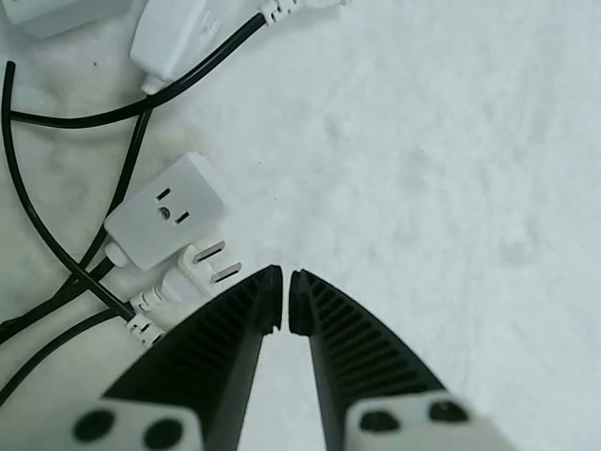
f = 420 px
more distant: the spot at 166,92 or the spot at 504,355 - the spot at 504,355
point-to-point distance the spot at 504,355–the spot at 166,92 - 7.6 inches
distance camera to the spot at 309,209 - 7.7 inches
measured depth of the spot at 537,405 - 8.0 inches
the spot at 25,345 distance to camera - 7.7 inches
the spot at 105,156 camera distance - 7.5 inches
